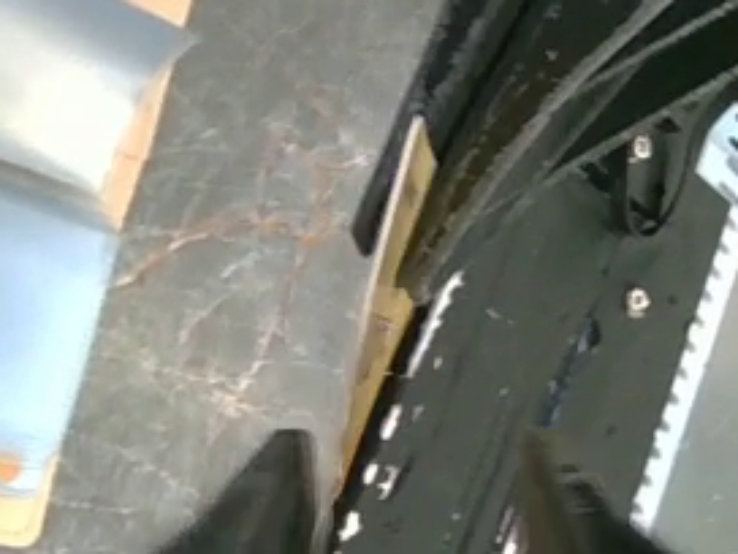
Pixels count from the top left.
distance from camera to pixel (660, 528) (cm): 42.9
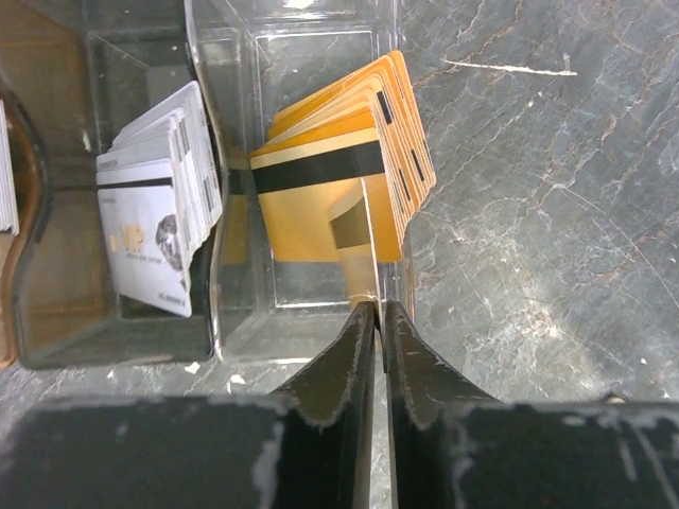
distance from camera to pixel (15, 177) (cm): 20.1
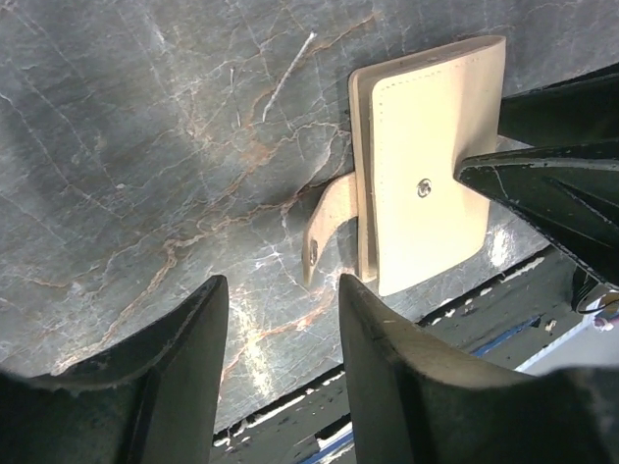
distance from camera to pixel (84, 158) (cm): 12.5
